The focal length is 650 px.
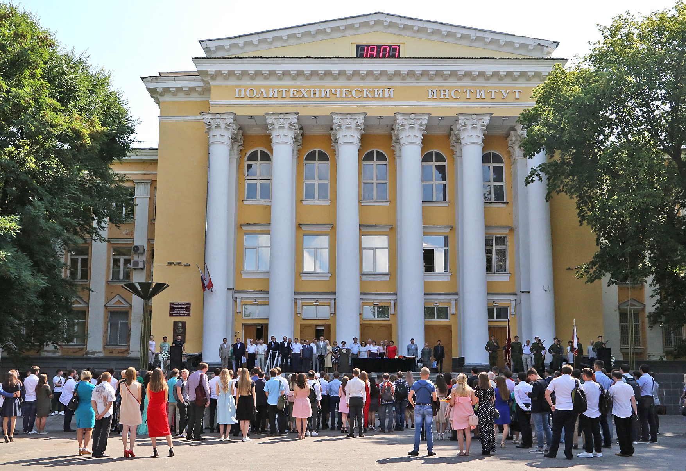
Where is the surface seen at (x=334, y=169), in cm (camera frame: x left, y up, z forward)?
(41, 314, 3086)

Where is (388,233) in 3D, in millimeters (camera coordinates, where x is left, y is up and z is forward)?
(-2129, 91, 30359)

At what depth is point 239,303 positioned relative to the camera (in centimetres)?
2972

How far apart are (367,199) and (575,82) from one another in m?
10.8

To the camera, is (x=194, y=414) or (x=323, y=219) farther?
(x=323, y=219)

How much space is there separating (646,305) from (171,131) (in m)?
25.2

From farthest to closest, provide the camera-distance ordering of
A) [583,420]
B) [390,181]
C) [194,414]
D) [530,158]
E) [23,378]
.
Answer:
[390,181] > [530,158] > [23,378] > [194,414] > [583,420]

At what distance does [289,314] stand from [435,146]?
10.6 m

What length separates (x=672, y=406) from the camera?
2009 centimetres

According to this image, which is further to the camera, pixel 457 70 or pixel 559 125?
pixel 457 70

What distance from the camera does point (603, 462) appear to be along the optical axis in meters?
11.2

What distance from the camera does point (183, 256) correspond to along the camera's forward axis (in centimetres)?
2997

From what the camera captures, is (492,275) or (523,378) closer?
(523,378)

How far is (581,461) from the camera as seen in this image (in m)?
11.4

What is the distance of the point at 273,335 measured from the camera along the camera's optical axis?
27453 millimetres

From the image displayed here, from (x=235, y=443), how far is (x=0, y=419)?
8.40m

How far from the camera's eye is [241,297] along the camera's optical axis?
29766 mm

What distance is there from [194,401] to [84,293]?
877 inches

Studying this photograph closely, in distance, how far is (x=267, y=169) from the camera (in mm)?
31062

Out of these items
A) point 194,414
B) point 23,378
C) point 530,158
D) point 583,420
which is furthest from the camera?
point 530,158

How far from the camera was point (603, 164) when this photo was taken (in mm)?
22438

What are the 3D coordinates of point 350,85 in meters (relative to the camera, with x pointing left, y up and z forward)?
(-0.32, 6.78, 29.52)

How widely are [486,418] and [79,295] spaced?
23627mm
